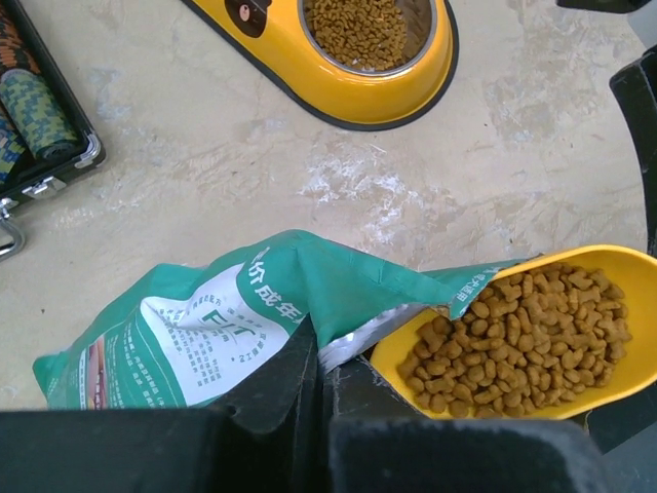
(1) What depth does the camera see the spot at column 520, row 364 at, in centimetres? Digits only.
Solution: 15.8
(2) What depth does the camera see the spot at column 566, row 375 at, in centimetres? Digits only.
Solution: 16.0
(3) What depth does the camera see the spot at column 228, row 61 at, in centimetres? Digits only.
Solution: 45.9
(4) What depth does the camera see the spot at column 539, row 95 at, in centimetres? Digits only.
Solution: 49.0
